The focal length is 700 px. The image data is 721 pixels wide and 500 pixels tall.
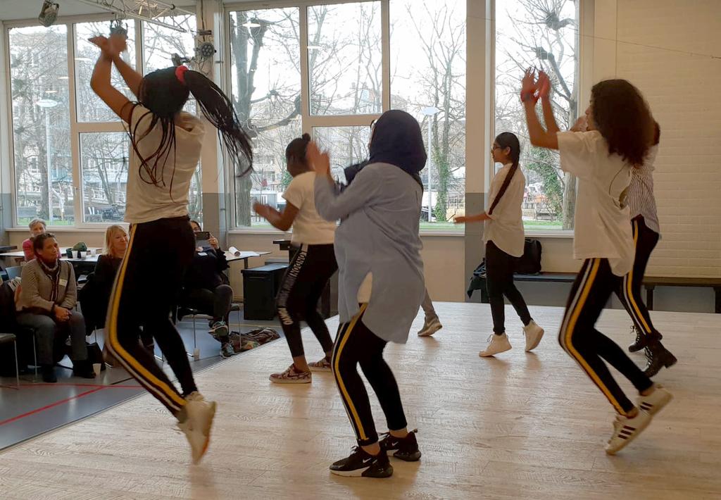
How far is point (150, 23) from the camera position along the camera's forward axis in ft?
32.1

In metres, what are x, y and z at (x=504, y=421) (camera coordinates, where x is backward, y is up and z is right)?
(-3.08, -0.75, 0.63)

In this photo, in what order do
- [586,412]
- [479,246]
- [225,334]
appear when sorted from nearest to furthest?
[586,412] < [225,334] < [479,246]

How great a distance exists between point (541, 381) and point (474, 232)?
4665 millimetres

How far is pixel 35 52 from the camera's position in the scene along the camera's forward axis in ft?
33.9

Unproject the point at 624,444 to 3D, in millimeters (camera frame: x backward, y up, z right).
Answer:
(-2623, -723, 985)

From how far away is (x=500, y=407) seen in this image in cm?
328

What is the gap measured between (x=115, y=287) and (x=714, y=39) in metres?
6.80

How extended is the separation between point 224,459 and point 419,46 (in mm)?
6973

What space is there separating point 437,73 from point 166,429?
259 inches

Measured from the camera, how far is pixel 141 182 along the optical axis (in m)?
2.43

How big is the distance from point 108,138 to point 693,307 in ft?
26.0

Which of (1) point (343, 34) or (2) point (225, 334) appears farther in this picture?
(1) point (343, 34)

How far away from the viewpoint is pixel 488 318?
548 centimetres

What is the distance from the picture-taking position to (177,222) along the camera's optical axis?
2.48 m

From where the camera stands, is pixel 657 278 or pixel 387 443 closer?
pixel 387 443

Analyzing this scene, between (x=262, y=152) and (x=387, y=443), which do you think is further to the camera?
(x=262, y=152)

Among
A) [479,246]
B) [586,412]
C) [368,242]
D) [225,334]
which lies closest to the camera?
[368,242]

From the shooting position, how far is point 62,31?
33.2 ft

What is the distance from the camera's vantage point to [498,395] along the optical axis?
3475 millimetres

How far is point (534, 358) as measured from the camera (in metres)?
4.24

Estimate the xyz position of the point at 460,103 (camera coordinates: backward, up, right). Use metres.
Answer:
(-8.58, 1.78, 1.22)

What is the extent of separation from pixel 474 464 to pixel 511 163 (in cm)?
210
